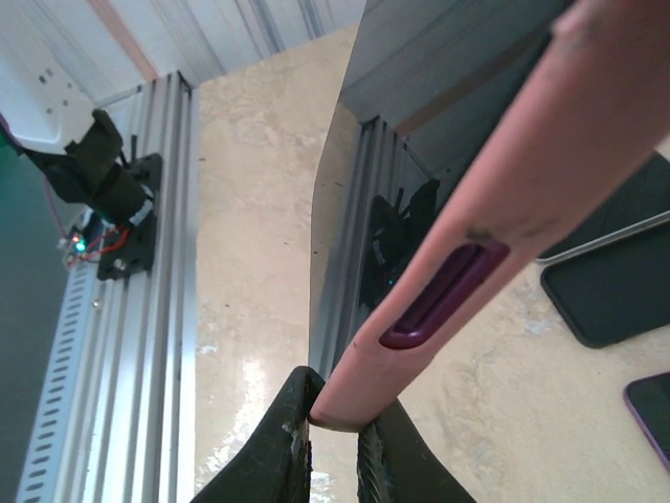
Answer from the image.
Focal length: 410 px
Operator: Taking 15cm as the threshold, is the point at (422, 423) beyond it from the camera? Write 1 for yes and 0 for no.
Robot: 1
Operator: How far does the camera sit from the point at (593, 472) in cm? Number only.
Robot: 26.8
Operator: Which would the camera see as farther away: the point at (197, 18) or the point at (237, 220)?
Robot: point at (197, 18)
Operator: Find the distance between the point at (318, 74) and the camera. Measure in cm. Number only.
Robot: 59.6
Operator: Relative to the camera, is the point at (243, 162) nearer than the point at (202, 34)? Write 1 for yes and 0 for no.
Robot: 1
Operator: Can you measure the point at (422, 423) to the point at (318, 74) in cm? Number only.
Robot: 48.7
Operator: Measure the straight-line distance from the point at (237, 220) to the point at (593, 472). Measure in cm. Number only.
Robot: 39.8
